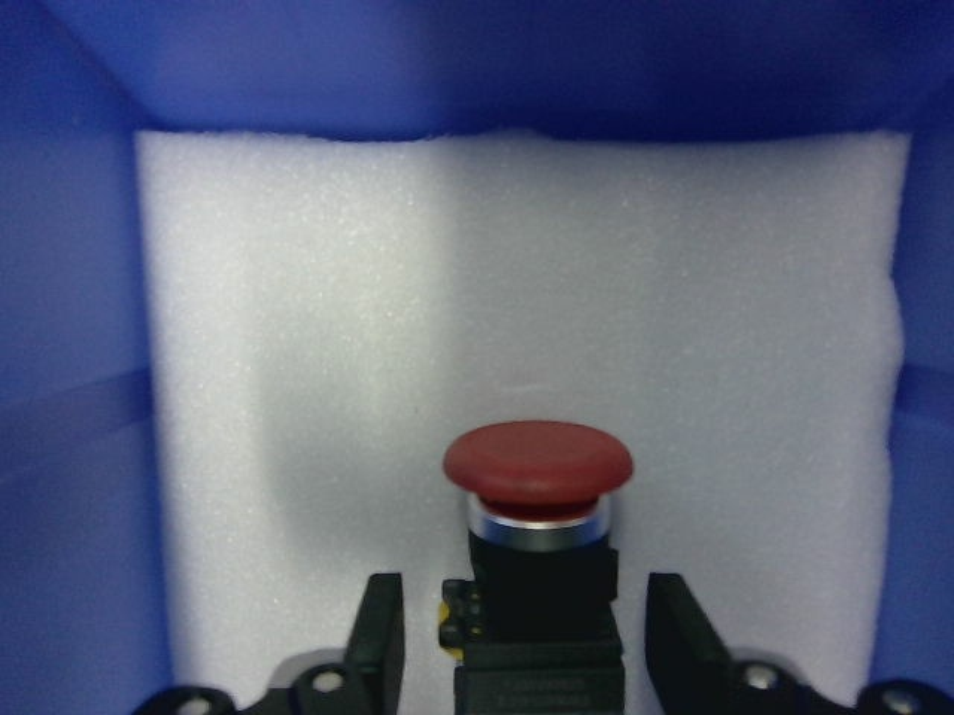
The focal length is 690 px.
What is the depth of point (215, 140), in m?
0.15
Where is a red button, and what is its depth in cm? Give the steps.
Position in the image: (512, 462)
Endpoints: (446, 470), (629, 457)
Size in the image = √((629 − 446)² + (470 − 457)²) = 183 px
Actual size ≈ 3.7 cm
Depth = focal length × actual size / size in the image = 690 × 3.7 / 183 = 14.0 cm
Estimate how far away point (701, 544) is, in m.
0.17
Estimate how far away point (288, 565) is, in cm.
16.6
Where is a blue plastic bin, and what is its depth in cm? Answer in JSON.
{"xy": [94, 73], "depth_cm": 13.4}
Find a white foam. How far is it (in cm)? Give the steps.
Position in the image: (365, 304)
Endpoints: (161, 423), (886, 423)
Size in the image = 886 − 161 = 725 px
Actual size ≈ 16.8 cm
Depth = focal length × actual size / size in the image = 690 × 16.8 / 725 = 16.0 cm
